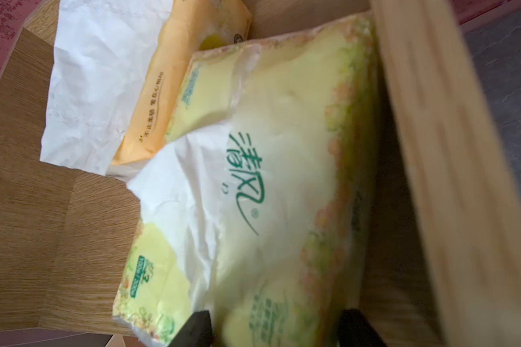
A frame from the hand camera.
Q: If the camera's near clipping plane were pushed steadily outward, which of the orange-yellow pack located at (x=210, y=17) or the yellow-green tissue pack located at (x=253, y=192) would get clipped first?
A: the yellow-green tissue pack
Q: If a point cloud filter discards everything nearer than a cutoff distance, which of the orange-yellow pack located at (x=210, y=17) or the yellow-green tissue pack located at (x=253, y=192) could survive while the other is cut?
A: the orange-yellow pack
